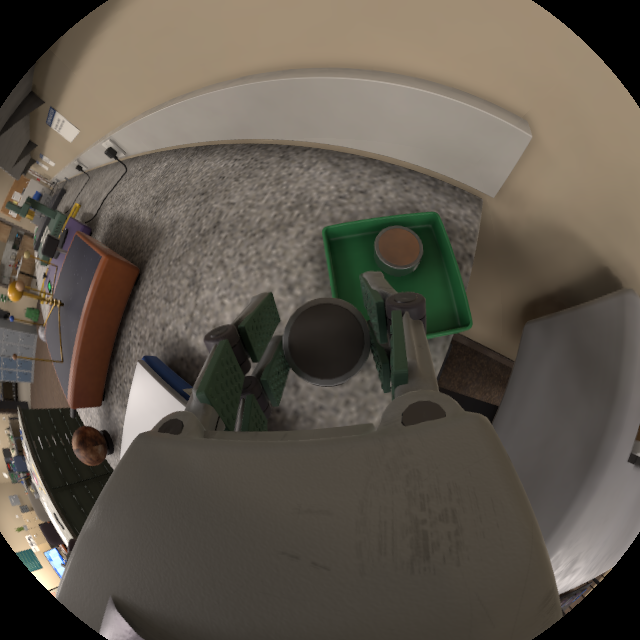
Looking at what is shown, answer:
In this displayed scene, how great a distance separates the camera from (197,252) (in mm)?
310

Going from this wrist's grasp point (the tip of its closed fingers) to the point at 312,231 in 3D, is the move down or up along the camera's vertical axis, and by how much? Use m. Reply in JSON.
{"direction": "up", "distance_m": 0.120}

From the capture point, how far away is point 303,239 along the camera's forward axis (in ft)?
0.92

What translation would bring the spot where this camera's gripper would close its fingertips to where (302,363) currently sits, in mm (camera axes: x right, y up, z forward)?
(-12, -18, 6)

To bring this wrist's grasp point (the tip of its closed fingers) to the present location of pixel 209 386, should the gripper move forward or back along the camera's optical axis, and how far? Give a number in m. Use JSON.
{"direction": "back", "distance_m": 0.067}

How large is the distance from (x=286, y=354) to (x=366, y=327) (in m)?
0.05

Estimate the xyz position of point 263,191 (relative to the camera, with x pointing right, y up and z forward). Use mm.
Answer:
(-86, 195, 307)

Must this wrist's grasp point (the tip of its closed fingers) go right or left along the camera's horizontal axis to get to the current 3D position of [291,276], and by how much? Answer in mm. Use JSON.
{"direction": "left", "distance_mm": 36}

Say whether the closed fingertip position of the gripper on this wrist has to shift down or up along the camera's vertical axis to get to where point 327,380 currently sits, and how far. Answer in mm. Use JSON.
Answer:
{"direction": "down", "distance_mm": 28}

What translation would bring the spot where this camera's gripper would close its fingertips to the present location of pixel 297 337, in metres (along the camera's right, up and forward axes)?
(-0.015, -0.003, 0.010)

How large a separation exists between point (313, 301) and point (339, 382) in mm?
51

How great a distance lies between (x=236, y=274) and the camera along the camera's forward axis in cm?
28.8

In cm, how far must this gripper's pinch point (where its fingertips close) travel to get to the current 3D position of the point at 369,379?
13.3

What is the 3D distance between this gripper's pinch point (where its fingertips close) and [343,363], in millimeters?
22

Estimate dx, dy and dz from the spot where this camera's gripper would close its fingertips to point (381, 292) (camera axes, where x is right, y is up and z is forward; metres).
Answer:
(0.025, 0.019, -0.032)

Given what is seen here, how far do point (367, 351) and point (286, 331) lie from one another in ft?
0.17

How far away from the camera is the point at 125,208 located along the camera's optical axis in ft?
1.31

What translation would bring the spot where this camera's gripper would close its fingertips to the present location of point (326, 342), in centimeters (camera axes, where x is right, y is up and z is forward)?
(0.2, -0.6, 0.6)

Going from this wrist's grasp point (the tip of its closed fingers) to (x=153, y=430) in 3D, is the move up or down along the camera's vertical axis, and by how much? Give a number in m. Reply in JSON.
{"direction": "down", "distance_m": 0.021}

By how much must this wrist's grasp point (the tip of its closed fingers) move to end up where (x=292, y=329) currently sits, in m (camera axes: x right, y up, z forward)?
(-0.018, 0.002, 0.011)
